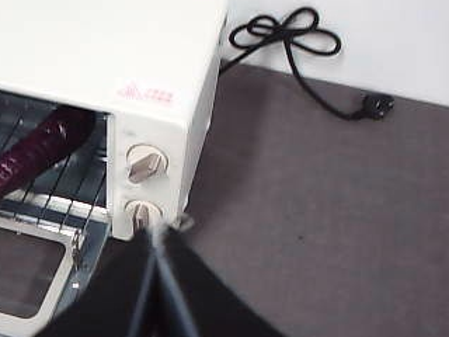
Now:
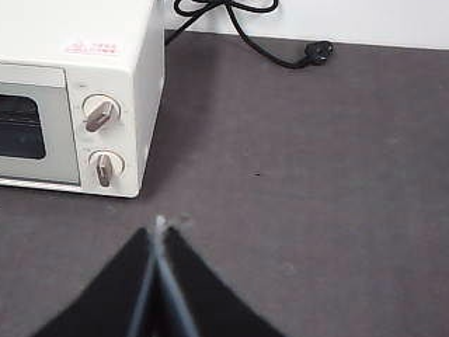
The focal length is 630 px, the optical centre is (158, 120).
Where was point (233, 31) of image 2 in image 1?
[287, 69]
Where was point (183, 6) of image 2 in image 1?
[239, 39]
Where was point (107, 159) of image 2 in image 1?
[145, 210]
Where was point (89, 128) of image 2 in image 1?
[131, 177]
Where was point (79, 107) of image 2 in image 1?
[123, 154]
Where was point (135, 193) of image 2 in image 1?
hidden
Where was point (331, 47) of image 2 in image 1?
[392, 102]
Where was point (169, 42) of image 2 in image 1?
[220, 75]
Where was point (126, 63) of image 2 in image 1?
[182, 117]
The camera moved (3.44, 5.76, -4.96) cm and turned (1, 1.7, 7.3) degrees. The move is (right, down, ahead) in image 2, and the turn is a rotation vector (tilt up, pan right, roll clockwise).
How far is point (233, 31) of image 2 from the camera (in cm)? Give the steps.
Match in image 1: (287, 69)
Lens distortion: small
With the camera's turn undone = (287, 69) rotated by (-1, -1.7, -7.3) degrees = (261, 66)
Disparity in y = 66 - 31 = 35 px
Pixels from centre = 66 - 120 = -54 px
Depth = (focal length · move down - pixels from centre · move ahead) / disparity = (630 · 5.76 - (-54) · (-4.96)) / 35 = (3628.8 - 267.84) / 35 = 3360.96 / 35 = 96.0 cm
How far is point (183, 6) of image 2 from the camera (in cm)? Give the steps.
Match in image 1: (239, 39)
Lens distortion: small
With the camera's turn undone = (239, 39) rotated by (-1, -1.7, -7.3) degrees = (210, 42)
Disparity in y = 42 - 6 = 36 px
Pixels from centre = 42 - 120 = -78 px
Depth = (focal length · move down - pixels from centre · move ahead) / disparity = (630 · 5.76 - (-78) · (-4.96)) / 36 = (3628.8 - 386.88) / 36 = 3241.92 / 36 = 90.1 cm
